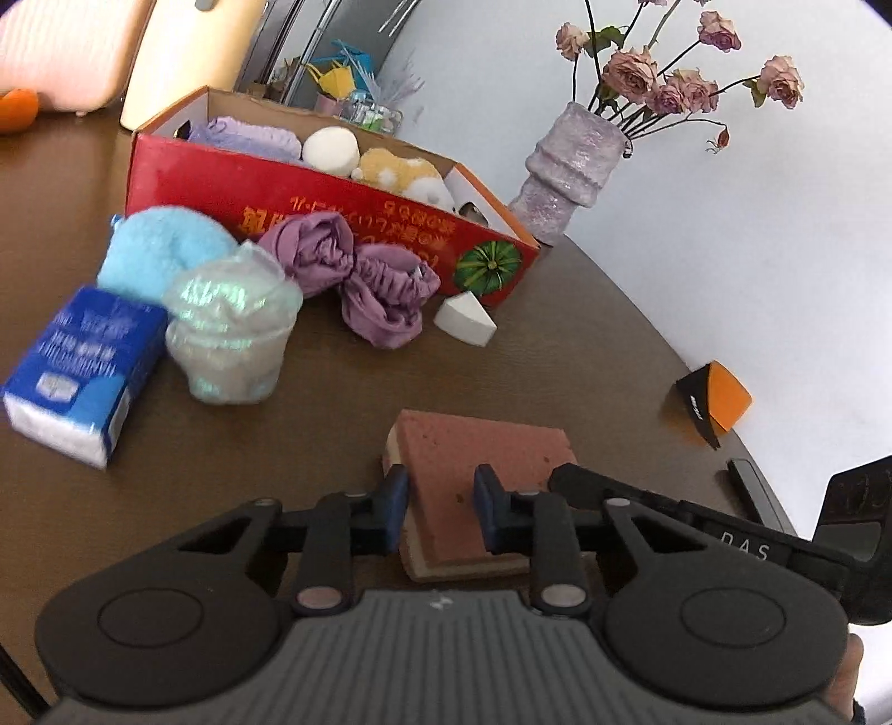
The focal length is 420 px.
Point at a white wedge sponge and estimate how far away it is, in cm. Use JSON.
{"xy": [466, 321], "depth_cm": 30.0}
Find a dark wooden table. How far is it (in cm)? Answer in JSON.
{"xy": [558, 357], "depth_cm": 37.1}
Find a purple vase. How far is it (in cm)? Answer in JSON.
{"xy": [569, 168], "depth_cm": 57.4}
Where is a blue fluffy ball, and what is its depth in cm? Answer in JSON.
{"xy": [162, 251], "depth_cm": 16.8}
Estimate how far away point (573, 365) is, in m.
0.37
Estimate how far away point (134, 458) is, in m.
0.13
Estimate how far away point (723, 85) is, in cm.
51.7
